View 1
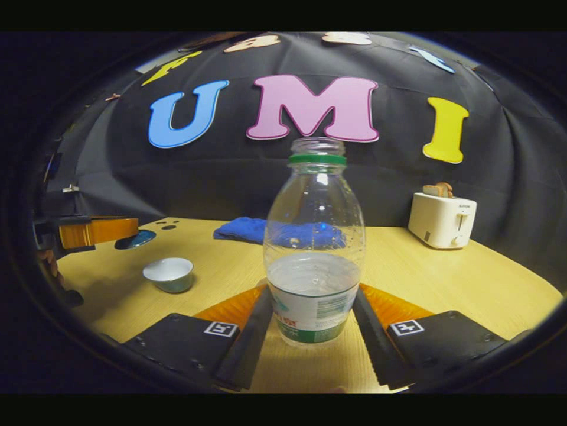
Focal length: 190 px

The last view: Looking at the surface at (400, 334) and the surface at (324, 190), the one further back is the surface at (324, 190).
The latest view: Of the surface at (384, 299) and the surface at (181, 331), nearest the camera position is the surface at (181, 331).
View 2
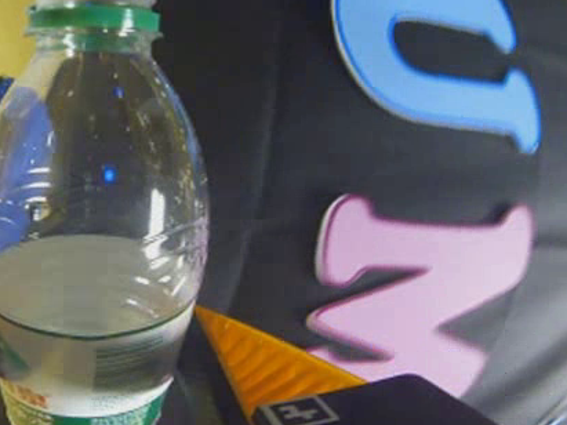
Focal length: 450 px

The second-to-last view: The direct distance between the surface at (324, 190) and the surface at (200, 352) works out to 10.8 cm.
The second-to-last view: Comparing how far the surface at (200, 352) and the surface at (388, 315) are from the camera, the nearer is the surface at (200, 352).
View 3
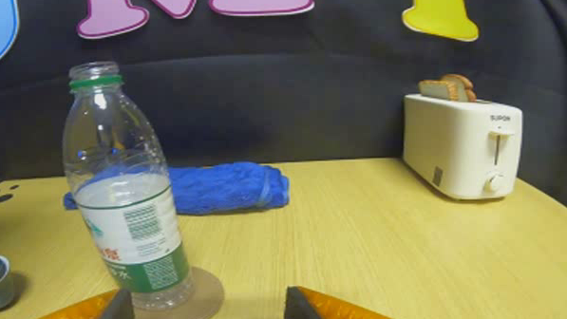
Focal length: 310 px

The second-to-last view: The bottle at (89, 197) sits 9.1 cm from the camera.
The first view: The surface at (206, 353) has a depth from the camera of 5.3 cm.
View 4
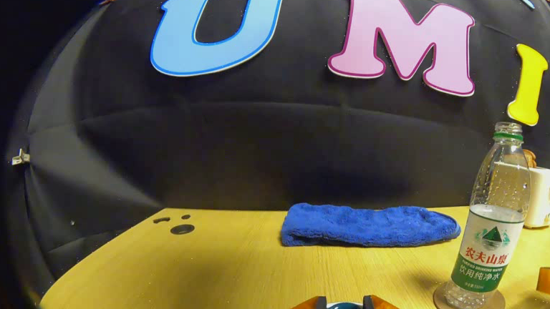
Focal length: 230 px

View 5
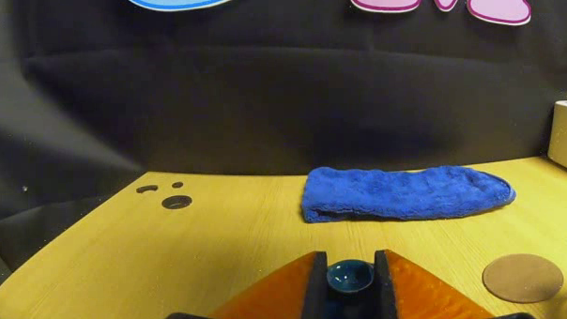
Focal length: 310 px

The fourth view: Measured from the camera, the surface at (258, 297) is 22.4 cm away.
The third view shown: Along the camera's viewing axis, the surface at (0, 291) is 16.8 cm out.
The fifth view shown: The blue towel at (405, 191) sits 46.0 cm from the camera.
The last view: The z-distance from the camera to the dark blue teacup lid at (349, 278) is 12.9 cm.
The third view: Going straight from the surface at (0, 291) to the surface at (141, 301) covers 14.5 cm.
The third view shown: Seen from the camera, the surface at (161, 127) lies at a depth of 53.5 cm.
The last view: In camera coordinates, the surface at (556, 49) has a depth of 35.7 cm.
